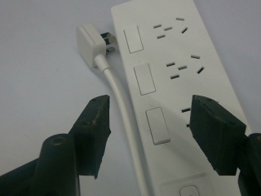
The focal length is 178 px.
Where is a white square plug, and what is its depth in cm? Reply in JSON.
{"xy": [90, 43], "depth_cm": 16.8}
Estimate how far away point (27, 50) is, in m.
0.225
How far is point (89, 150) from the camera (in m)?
0.072
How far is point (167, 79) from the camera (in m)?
0.157
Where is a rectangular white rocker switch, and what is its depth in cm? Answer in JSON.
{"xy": [156, 125], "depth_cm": 14.6}
